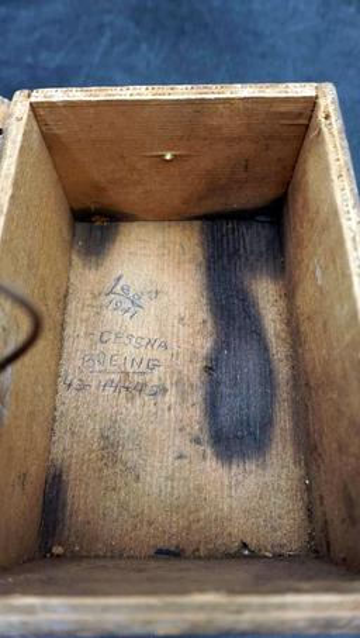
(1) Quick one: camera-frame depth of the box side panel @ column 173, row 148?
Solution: 55.1 cm
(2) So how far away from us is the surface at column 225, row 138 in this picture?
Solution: 54.5 cm
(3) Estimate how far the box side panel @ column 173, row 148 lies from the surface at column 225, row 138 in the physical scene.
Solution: 3.1 cm
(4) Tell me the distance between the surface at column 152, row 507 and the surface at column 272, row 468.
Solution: 7.0 cm
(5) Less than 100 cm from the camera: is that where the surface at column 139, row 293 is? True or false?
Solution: true
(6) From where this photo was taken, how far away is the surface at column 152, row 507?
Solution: 51.9 cm
